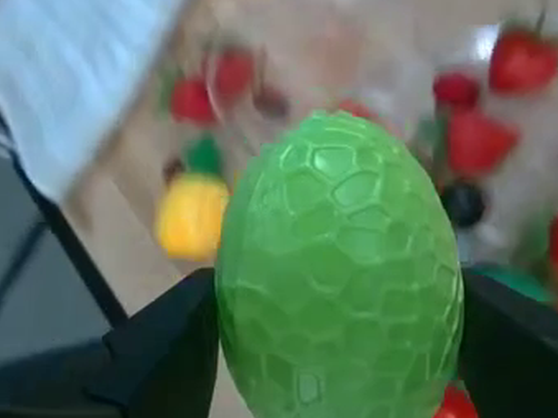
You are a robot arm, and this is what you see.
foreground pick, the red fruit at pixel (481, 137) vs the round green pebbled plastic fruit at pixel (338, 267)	the round green pebbled plastic fruit
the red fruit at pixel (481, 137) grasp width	30 mm
